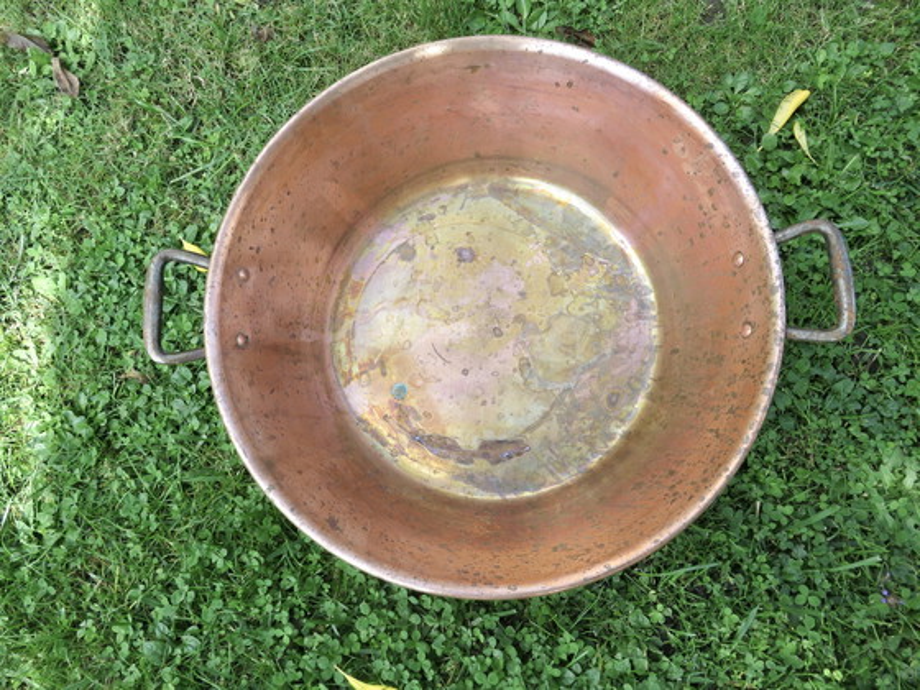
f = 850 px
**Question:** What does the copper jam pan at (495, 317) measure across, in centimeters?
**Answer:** Approx. 41 centimeters.

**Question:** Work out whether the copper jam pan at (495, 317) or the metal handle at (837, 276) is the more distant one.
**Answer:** The copper jam pan.

